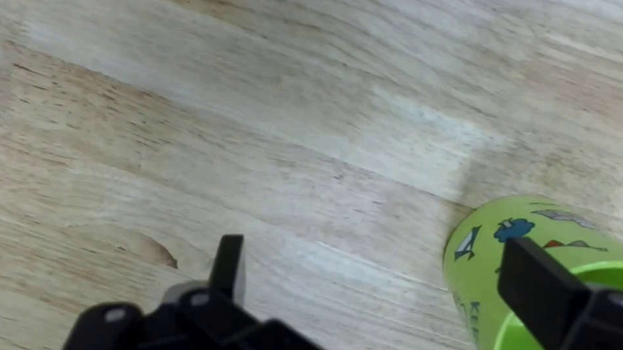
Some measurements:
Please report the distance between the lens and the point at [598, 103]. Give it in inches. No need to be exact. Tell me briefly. The point at [598, 103] has a depth from the camera of 10 in.
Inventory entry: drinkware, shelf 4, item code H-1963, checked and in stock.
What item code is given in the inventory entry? H-1963
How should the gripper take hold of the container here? Gently, by its rim or side
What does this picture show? A light wooden surface seen from above, with a green patterned cup at the lower right and black gripper parts along the bottom edge.
